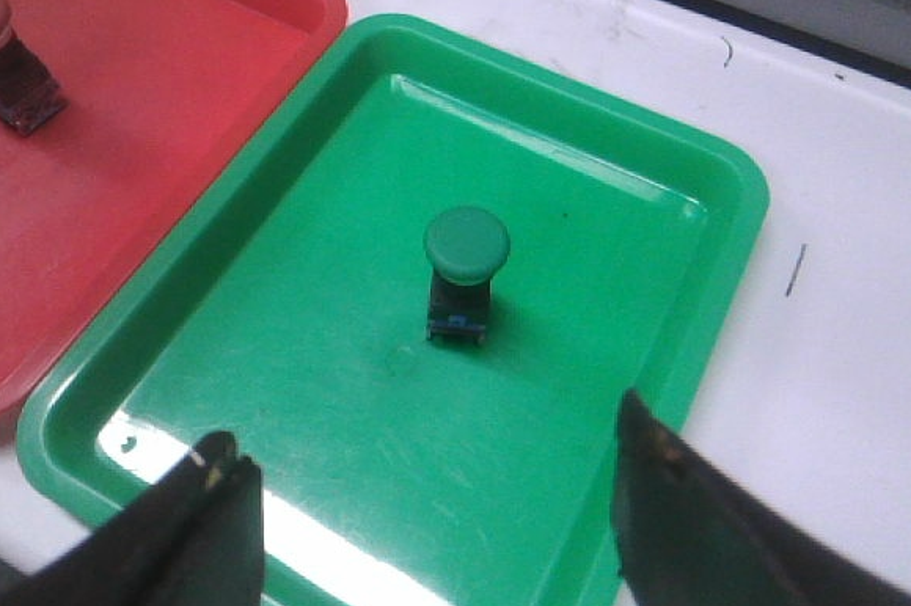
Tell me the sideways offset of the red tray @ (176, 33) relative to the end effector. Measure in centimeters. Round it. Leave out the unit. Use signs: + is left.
+16
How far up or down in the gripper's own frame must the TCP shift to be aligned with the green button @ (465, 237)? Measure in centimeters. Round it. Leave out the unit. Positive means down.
+3
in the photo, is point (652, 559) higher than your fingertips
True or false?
false
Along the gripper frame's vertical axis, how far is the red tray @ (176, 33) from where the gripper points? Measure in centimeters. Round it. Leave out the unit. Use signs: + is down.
-4
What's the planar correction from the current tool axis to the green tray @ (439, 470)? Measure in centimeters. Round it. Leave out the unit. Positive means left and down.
(-1, +14)
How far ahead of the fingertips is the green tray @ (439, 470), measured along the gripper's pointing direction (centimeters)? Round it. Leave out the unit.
21
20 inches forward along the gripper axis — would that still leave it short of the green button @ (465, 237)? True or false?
false
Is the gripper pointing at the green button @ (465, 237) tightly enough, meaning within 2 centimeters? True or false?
false
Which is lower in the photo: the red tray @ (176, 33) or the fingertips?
the fingertips
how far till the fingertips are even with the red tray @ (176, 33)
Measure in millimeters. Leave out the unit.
416
